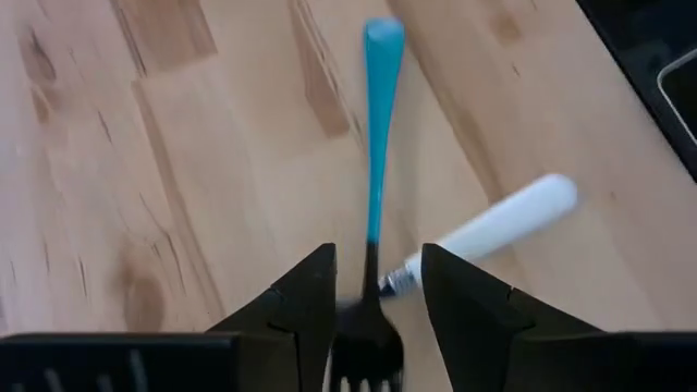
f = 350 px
Suppose someone rolled the white-handled fork at (496, 227) directly at the teal-handled fork at (380, 120). Would it head toward the right or left of the photo? left
In a horizontally flipped copy of this image, which side of the white-handled fork at (496, 227) would the teal-handled fork at (380, 120) be on, left or right? right
